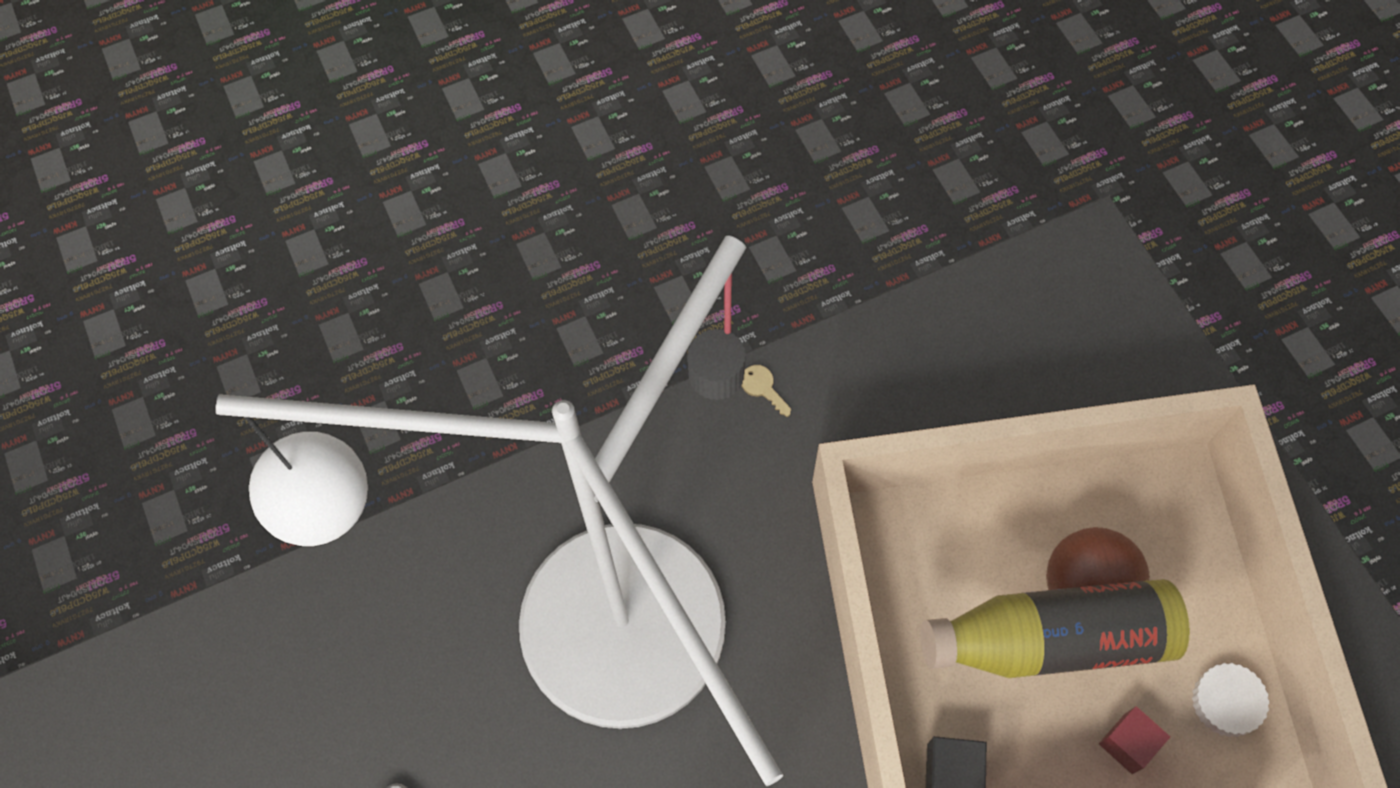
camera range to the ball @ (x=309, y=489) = 66 cm
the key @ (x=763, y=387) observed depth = 102 cm
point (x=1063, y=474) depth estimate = 98 cm
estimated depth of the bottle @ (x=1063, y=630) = 83 cm
